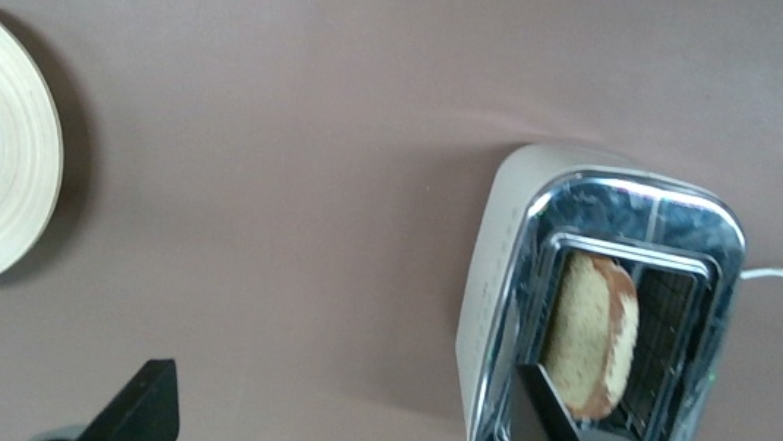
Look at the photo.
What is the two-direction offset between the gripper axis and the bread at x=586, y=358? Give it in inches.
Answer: You'd move 5.5 in right and 3.2 in down.
